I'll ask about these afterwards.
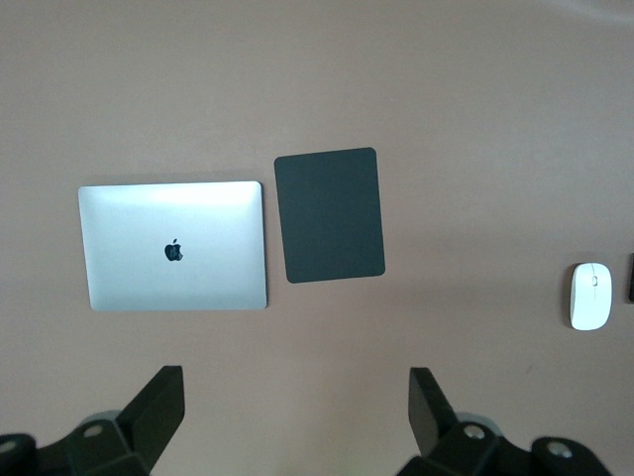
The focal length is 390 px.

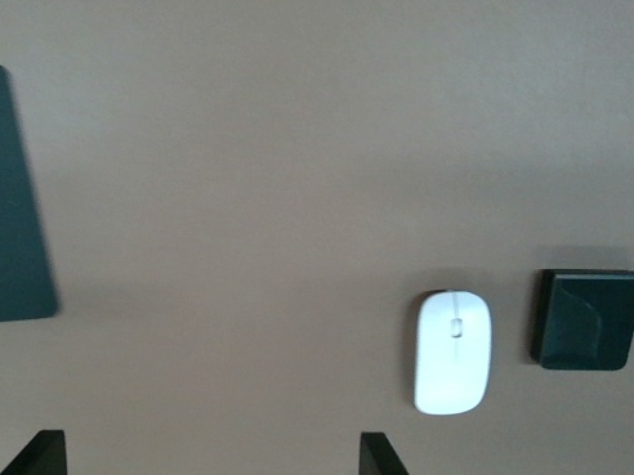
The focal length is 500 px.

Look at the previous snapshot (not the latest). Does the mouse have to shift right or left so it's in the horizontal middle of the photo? left
